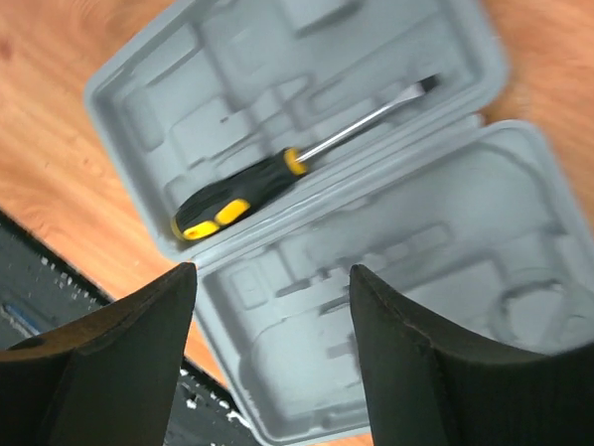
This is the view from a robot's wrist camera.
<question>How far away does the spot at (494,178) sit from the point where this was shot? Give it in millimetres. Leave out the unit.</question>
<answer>177</answer>
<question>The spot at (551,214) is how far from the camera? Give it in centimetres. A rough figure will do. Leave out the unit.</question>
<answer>17</answer>
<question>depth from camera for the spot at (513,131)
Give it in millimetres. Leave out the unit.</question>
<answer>166</answer>
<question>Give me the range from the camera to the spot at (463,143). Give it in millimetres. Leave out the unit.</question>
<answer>171</answer>
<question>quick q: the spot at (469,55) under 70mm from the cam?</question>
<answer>nope</answer>
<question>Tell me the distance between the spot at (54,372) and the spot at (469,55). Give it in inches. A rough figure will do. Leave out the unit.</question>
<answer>7</answer>
